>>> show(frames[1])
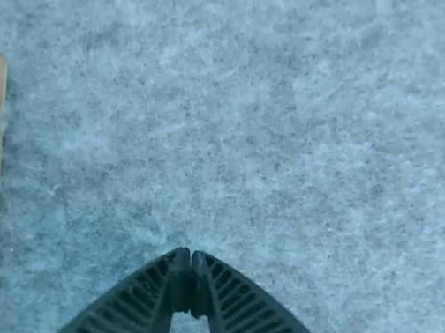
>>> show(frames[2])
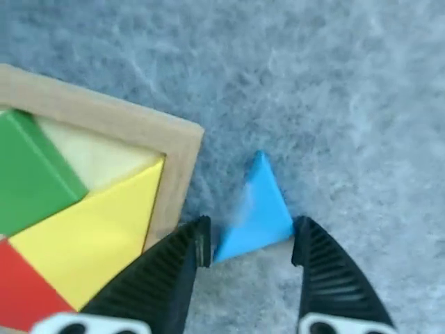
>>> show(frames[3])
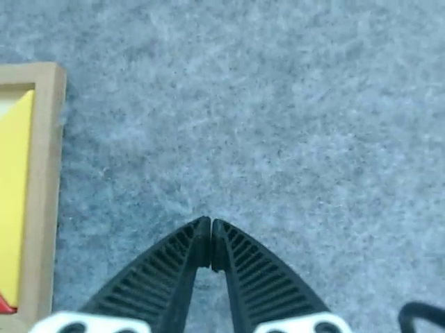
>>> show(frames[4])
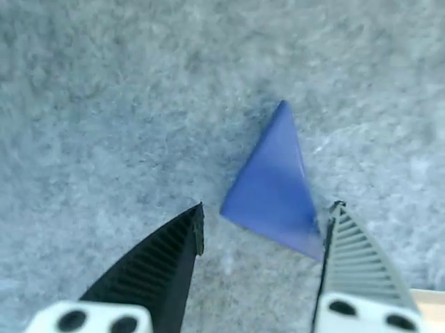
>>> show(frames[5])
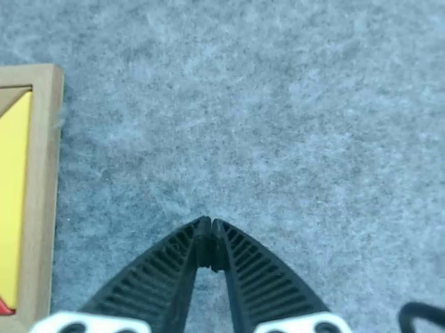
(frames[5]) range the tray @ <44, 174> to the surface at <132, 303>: 8.6 centimeters.
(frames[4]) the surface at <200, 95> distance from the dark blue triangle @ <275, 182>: 4.1 centimeters.
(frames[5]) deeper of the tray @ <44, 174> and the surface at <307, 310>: The tray @ <44, 174>.
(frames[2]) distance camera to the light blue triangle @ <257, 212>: 11.7 centimeters.
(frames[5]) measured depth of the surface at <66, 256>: 14.1 centimeters.
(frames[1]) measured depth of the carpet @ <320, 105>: 14.4 centimeters.
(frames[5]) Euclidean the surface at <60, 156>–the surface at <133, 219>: 4.7 centimeters.
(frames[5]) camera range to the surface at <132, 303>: 8.3 centimeters.
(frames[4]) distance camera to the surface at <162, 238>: 10.6 centimeters.
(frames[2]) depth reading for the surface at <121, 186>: 10.7 centimeters.
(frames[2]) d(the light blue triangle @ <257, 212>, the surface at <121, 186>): 4.9 centimeters.
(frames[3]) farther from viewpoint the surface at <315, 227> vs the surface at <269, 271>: The surface at <315, 227>.
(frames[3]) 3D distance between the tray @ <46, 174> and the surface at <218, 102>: 8.3 centimeters.
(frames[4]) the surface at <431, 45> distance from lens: 10.6 centimeters.
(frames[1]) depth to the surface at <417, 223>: 13.4 centimeters.
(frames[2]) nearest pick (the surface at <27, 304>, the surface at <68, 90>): The surface at <68, 90>.
